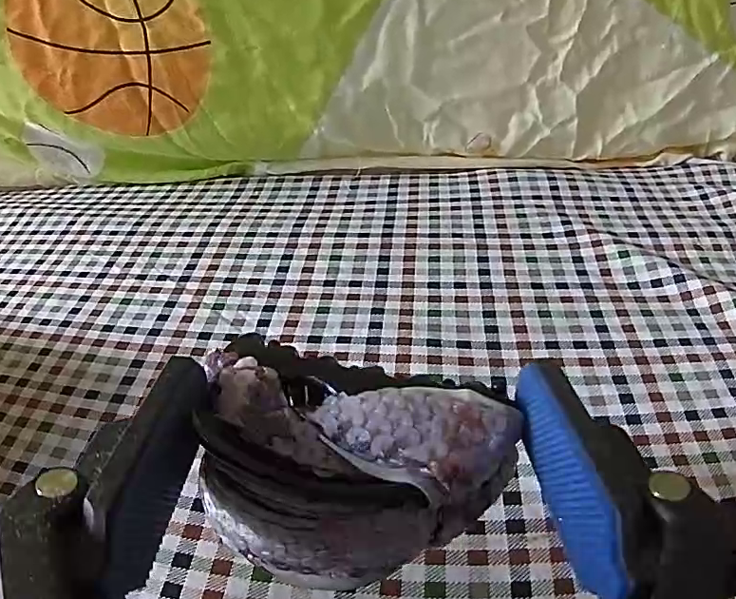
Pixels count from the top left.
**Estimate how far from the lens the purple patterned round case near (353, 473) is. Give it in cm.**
10.3 cm

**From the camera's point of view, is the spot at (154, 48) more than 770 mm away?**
no

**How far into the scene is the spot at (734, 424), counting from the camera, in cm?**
20.5 cm

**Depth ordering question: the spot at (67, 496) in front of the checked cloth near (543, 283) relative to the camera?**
yes

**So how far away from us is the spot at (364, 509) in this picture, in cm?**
10.1 cm

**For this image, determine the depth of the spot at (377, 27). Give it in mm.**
343 mm

